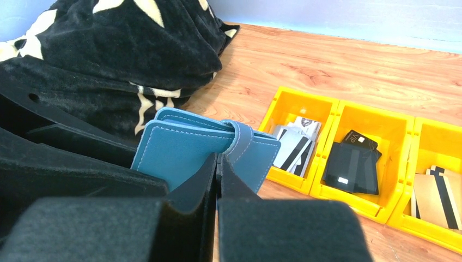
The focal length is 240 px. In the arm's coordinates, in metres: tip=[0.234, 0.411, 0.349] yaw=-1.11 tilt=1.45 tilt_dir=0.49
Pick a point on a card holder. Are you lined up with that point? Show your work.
Card holder: at (183, 136)
Going straight down, the gripper lands at: (219, 160)
Offset right in the image ≈ -0.013 m
Offset up in the image ≈ 0.004 m
Image right, in the arm's axes = (cos(yaw), sin(yaw)) = (cos(-1.11), sin(-1.11)) = (0.445, -0.896)
Image up, in the arm's axes = (-sin(yaw), cos(yaw)) = (0.896, 0.445)
Move = offset right × image right + offset up × image up = -0.013 × (0.445, -0.896) + 0.004 × (0.896, 0.445) = (-0.002, 0.013) m
New position = tip + move = (0.234, 0.411) + (-0.002, 0.013) = (0.232, 0.424) m
Length of the move = √((-0.002)² + 0.013²) = 0.013 m
Lined up (within 0.02 m)? 0.013 < 0.02, so yes
